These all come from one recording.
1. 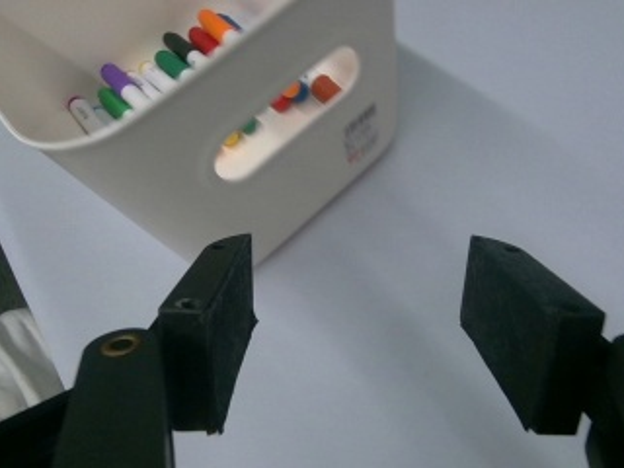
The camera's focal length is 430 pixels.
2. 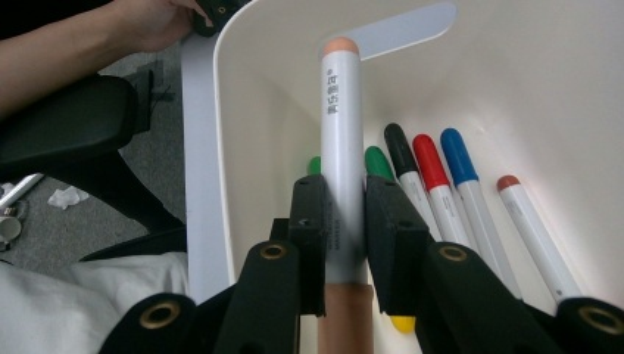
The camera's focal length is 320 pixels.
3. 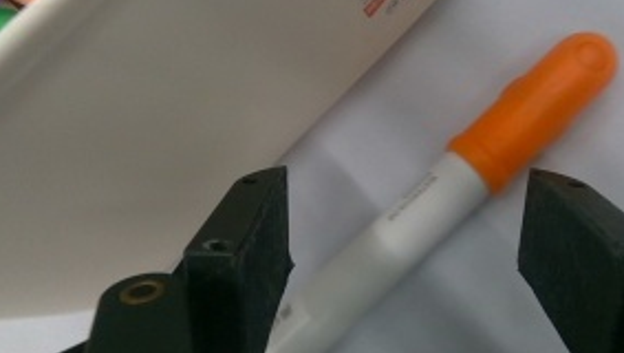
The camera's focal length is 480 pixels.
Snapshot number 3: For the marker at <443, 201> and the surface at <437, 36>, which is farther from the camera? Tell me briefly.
The surface at <437, 36> lies farther out.

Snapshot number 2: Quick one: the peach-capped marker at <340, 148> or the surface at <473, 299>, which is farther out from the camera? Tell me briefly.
I'd go with the peach-capped marker at <340, 148>.

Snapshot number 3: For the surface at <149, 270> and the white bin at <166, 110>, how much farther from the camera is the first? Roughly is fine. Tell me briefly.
The gap is 3 cm.

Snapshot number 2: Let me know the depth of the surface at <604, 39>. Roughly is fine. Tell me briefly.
It's about 15 cm away.

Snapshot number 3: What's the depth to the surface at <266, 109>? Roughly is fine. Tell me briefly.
Looks like 11 cm.

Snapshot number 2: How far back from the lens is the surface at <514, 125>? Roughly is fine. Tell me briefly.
23 cm.

